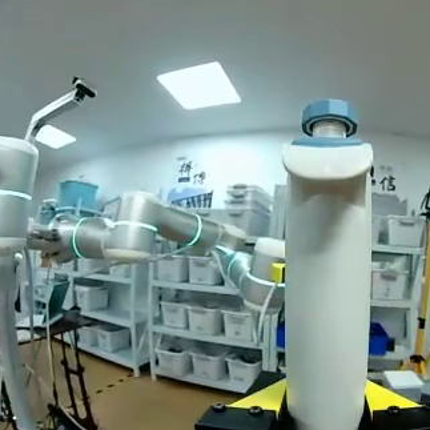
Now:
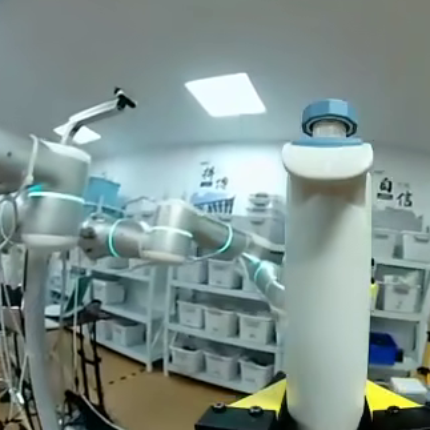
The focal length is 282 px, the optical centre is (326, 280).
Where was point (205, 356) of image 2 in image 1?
[192, 357]
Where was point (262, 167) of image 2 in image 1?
[241, 158]
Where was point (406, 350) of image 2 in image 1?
[397, 339]
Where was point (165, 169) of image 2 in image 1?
[142, 167]
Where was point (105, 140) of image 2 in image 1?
[80, 142]
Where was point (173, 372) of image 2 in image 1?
[161, 375]
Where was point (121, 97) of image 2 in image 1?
[80, 87]
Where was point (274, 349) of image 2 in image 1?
[261, 345]
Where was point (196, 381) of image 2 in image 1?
[184, 383]
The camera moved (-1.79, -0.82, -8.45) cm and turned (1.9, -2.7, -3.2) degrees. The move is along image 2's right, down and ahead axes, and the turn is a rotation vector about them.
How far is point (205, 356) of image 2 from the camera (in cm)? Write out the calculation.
Match in image 1: (192, 357)
Lens distortion: too large to triangulate
Depth by eye ≈ 233.4 cm
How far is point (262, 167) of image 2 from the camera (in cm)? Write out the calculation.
Match in image 1: (241, 158)
Lens distortion: too large to triangulate
Depth by eye ≈ 284.1 cm
